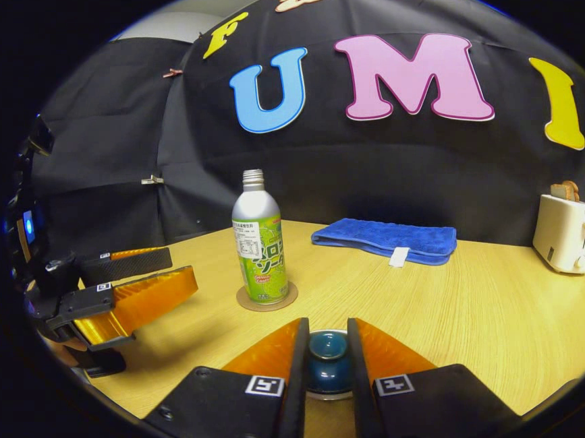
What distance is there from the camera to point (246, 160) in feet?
2.67

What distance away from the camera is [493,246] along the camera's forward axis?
382mm

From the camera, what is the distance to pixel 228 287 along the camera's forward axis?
37.3 centimetres

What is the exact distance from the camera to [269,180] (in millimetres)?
790

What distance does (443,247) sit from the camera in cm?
38.7

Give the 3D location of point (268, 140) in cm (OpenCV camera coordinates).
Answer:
(-9.3, -31.2, 71.7)

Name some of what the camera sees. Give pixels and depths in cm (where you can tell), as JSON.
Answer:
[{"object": "dark blue teacup lid", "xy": [328, 350], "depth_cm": 9.4}, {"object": "folded blue towel", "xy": [385, 239], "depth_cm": 50.8}, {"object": "wooden table", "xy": [501, 303], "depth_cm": 18.0}, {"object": "white toaster", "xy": [567, 232]}]

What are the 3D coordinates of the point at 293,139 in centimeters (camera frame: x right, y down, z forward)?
(-0.5, -28.9, 65.8)

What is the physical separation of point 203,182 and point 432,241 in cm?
98.8

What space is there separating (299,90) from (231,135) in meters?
0.36

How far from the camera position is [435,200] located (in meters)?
0.48

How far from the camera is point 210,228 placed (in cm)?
105.5

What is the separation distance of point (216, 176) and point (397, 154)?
0.79 m

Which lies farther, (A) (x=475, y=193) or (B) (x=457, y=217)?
(B) (x=457, y=217)

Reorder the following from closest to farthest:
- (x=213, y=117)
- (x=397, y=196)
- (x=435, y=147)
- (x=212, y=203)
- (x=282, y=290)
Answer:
(x=282, y=290), (x=435, y=147), (x=397, y=196), (x=213, y=117), (x=212, y=203)

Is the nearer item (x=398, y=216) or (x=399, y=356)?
(x=399, y=356)

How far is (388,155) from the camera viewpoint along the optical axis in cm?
50.8

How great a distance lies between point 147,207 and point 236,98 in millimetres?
739
